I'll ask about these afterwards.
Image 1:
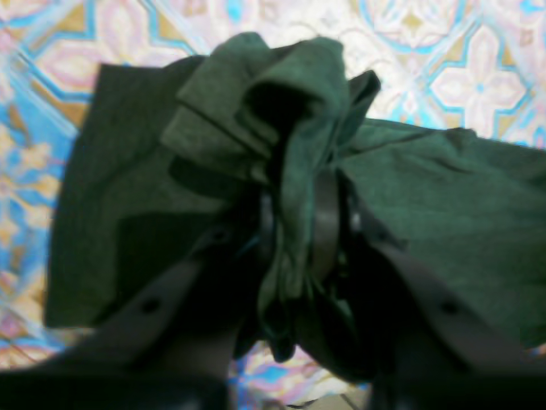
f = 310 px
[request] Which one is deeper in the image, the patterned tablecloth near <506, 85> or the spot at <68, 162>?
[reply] The patterned tablecloth near <506, 85>
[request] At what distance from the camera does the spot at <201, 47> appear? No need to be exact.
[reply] 19 centimeters
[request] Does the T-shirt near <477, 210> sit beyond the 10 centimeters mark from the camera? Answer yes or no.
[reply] Yes
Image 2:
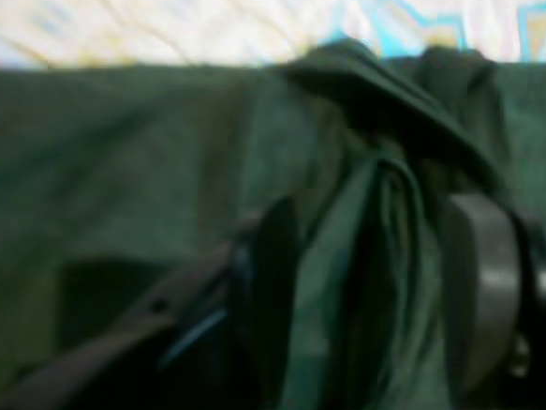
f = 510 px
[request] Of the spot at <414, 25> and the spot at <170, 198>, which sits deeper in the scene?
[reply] The spot at <414, 25>
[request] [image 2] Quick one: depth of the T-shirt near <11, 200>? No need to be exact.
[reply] 18 centimeters
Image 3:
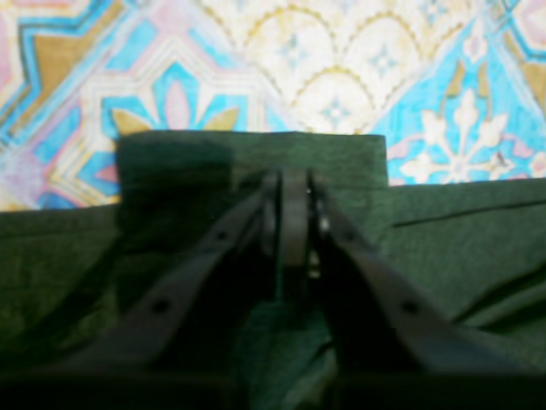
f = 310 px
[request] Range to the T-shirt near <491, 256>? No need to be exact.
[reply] 14 centimeters
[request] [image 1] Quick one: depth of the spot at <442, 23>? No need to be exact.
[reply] 21 centimeters
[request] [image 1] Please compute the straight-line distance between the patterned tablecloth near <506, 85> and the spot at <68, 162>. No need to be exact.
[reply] 30 centimeters
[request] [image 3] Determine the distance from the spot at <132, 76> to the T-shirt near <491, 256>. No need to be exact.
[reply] 17 centimeters
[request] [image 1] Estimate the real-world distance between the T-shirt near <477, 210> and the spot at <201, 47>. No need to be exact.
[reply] 21 centimeters
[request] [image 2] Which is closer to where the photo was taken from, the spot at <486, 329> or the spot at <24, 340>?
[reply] The spot at <486, 329>
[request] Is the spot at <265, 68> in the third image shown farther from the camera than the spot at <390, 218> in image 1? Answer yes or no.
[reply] No
